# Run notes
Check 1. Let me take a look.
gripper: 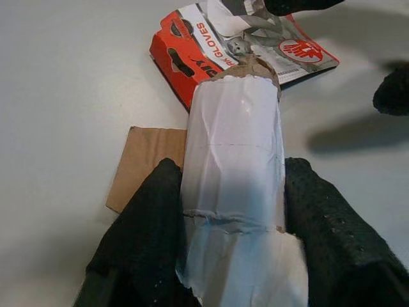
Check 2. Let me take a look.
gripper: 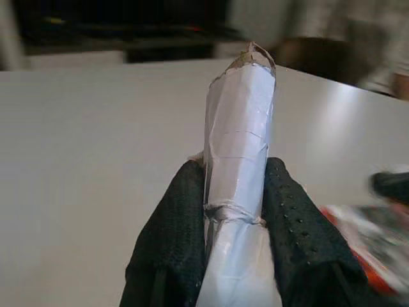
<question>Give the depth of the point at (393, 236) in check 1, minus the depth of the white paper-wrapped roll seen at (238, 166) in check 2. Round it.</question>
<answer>4 centimetres</answer>
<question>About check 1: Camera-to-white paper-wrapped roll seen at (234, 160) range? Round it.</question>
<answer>8 centimetres</answer>
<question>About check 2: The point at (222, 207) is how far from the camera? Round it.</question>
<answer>7 centimetres</answer>
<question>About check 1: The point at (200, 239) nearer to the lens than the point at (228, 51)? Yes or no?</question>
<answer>Yes</answer>
